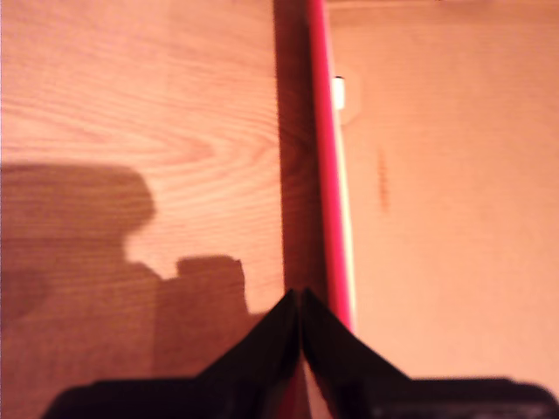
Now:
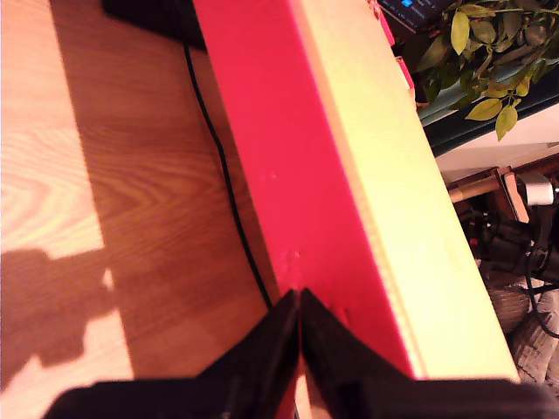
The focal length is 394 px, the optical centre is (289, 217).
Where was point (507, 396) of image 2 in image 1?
on the gripper
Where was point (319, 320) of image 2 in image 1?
on the gripper
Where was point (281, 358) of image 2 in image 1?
on the gripper
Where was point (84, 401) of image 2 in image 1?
on the gripper
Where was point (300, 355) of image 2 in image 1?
on the gripper
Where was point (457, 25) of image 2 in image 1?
out of view
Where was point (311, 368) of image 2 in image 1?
on the gripper
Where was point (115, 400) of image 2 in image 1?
on the gripper
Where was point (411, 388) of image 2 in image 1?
on the gripper
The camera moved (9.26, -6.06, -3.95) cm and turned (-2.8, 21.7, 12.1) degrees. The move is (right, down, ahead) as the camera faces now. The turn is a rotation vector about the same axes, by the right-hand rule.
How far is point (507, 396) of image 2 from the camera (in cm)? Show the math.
Match in image 1: it moves with the camera, so can't triangulate
Estimated depth ≈ 5.3 cm
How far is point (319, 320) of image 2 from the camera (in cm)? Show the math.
Match in image 1: it moves with the camera, so can't triangulate
Estimated depth ≈ 10.5 cm
